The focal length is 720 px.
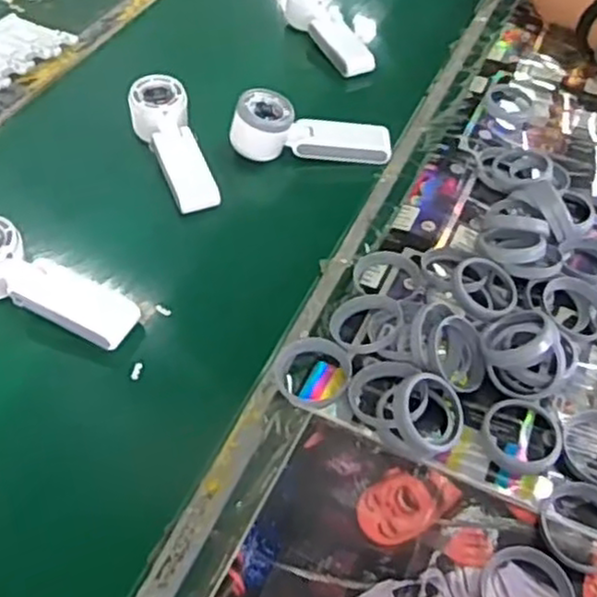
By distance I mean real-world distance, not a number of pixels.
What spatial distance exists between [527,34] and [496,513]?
0.65 metres

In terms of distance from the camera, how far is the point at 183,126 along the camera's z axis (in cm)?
73.3

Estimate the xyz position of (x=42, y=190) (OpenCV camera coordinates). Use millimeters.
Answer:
(-254, -108, 717)

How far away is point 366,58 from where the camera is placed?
846 mm

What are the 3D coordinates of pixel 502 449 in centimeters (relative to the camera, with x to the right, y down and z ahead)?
(15.0, 11.1, 52.8)

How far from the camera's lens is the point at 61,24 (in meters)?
0.89

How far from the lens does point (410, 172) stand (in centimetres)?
73.0

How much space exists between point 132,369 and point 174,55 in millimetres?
454

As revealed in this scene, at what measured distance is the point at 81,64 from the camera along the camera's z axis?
858mm

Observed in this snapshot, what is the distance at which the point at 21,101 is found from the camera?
2.612 ft

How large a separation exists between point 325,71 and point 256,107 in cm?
18.0

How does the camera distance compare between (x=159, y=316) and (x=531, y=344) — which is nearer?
(x=531, y=344)

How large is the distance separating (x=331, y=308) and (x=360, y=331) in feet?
0.12

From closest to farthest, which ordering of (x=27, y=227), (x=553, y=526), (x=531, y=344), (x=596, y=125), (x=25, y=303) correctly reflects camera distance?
(x=553, y=526) < (x=531, y=344) < (x=25, y=303) < (x=27, y=227) < (x=596, y=125)

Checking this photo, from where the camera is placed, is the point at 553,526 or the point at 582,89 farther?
the point at 582,89

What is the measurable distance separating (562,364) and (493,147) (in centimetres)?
29.1

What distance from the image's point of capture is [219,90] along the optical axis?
0.82m

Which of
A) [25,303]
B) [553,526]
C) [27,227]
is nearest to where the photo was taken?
[553,526]

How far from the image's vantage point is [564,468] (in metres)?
0.52

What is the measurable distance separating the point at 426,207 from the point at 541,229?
11.5 centimetres

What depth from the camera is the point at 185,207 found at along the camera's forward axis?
688 millimetres

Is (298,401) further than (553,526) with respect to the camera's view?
Yes

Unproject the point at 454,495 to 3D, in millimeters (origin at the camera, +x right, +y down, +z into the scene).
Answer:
(111, 139, 511)
